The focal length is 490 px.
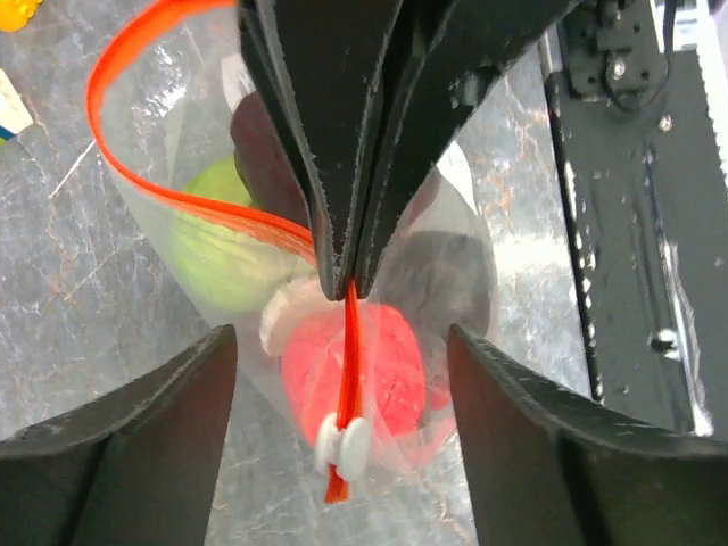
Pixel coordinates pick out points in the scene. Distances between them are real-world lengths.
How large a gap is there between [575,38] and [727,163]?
0.485 feet

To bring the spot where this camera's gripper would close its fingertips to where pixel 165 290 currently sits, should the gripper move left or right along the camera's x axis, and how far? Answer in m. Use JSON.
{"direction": "left", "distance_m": 0.149}

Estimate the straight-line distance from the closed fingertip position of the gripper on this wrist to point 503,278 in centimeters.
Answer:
24.5

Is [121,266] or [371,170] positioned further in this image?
[121,266]

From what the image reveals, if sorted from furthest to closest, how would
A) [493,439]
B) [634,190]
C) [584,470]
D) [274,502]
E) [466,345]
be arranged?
[634,190] → [274,502] → [466,345] → [493,439] → [584,470]

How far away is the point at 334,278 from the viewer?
0.131 m

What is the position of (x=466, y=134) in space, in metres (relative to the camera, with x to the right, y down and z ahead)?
(0.080, -0.109, 0.389)

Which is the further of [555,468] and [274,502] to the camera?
[274,502]

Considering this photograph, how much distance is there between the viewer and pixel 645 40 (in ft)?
1.259

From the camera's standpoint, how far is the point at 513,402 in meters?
0.090

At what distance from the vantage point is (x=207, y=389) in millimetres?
113

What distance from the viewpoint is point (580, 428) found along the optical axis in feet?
0.248

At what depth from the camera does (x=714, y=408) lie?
13.42 inches

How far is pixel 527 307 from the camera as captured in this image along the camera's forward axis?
14.30 inches

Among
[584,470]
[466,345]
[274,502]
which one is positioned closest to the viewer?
[584,470]

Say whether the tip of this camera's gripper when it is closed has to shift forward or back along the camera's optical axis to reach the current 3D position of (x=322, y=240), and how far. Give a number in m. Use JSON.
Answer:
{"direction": "back", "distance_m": 0.025}

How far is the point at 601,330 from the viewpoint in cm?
35.6

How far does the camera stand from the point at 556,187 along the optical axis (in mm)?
378

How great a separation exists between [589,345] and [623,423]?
0.998 feet

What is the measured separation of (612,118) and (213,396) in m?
0.379

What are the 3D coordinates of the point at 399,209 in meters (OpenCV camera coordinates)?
(0.008, -0.015, 0.116)

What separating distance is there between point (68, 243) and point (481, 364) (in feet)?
1.278

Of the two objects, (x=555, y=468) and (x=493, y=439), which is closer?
(x=555, y=468)

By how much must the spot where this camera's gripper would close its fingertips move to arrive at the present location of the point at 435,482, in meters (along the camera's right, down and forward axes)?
(0.056, 0.128, 0.196)

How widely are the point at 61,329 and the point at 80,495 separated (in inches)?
14.91

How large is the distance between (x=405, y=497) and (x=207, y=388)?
0.273m

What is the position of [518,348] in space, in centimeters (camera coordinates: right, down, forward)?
(11.1, 5.5, 35.8)
